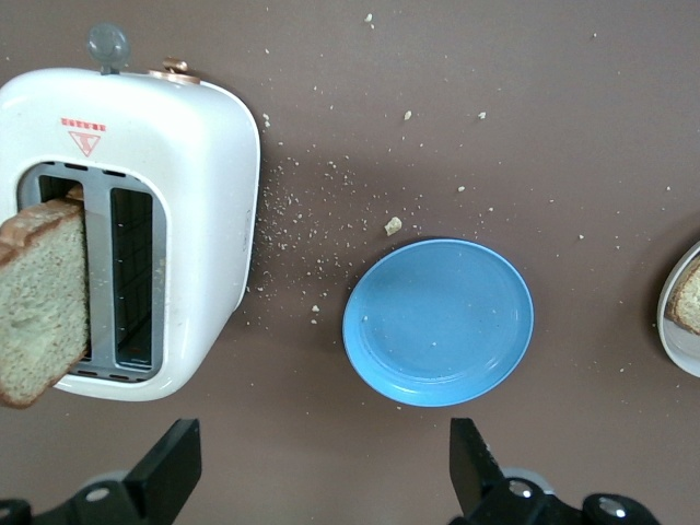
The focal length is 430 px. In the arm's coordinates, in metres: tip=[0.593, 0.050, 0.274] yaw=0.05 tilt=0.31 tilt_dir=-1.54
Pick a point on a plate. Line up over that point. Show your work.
Plate: at (439, 319)
Going straight down, the gripper lands at: (343, 221)
Error right in the picture ≈ 0.101 m
Error up in the picture ≈ -0.110 m
Picture right, in the arm's axes = (cos(yaw), sin(yaw)) = (cos(0.05), sin(0.05)) = (0.999, 0.050)
Picture up, in the arm's axes = (-sin(yaw), cos(yaw)) = (-0.050, 0.999)
Move = error right * picture right + error up * picture up = 0.101 * (0.999, 0.050) + (-0.110) * (-0.050, 0.999) = (0.106, -0.105) m
Goal = tip + move = (0.593, 0.050) + (0.106, -0.105) = (0.699, -0.055) m
Length of the move = sqrt(0.106^2 + (-0.105)^2) = 0.149 m
Lined up before moving (within 0.02 m)? 0.149 >= 0.02, so no
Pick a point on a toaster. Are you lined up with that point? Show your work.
Toaster: at (159, 147)
Going straight down, the gripper lands at: (343, 221)
Error right in the picture ≈ -0.098 m
Error up in the picture ≈ 0.093 m
Picture right, in the arm's axes = (cos(yaw), sin(yaw)) = (cos(0.05), sin(0.05)) = (0.999, 0.050)
Picture up, in the arm's axes = (-sin(yaw), cos(yaw)) = (-0.050, 0.999)
Move = error right * picture right + error up * picture up = -0.098 * (0.999, 0.050) + 0.093 * (-0.050, 0.999) = (-0.103, 0.088) m
Goal = tip + move = (0.593, 0.050) + (-0.103, 0.088) = (0.490, 0.138) m
Length of the move = sqrt((-0.103)^2 + 0.088^2) = 0.135 m
Lined up (within 0.02 m)? 0.135 >= 0.02, so no
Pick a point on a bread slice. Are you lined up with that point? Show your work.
Bread slice: at (45, 327)
Going straight down, the gripper lands at: (343, 221)
Error right in the picture ≈ -0.170 m
Error up in the picture ≈ -0.004 m
Picture right, in the arm's axes = (cos(yaw), sin(yaw)) = (cos(0.05), sin(0.05)) = (0.999, 0.050)
Picture up, in the arm's axes = (-sin(yaw), cos(yaw)) = (-0.050, 0.999)
Move = error right * picture right + error up * picture up = -0.170 * (0.999, 0.050) + (-0.004) * (-0.050, 0.999) = (-0.170, -0.012) m
Goal = tip + move = (0.593, 0.050) + (-0.170, -0.012) = (0.423, 0.038) m
Length of the move = sqrt((-0.170)^2 + (-0.012)^2) = 0.170 m
Lined up (within 0.02 m)? 0.170 >= 0.02, so no
